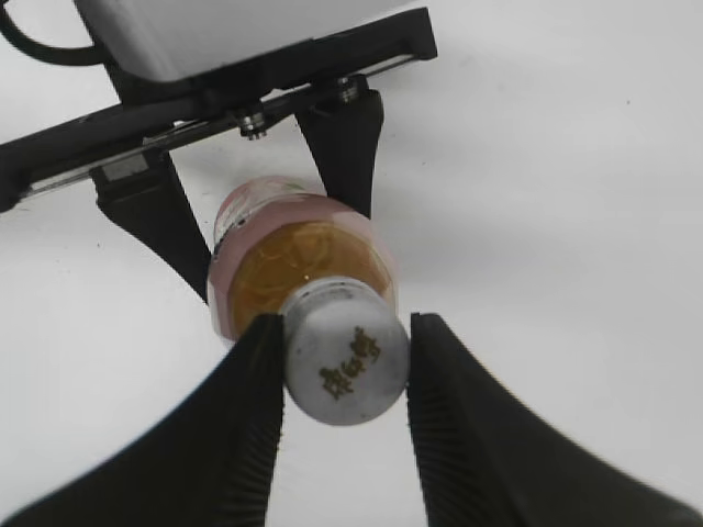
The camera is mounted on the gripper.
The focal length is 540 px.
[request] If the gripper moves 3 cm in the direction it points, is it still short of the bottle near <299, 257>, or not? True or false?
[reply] true
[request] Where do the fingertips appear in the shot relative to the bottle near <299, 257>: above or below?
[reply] below
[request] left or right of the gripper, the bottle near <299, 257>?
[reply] left
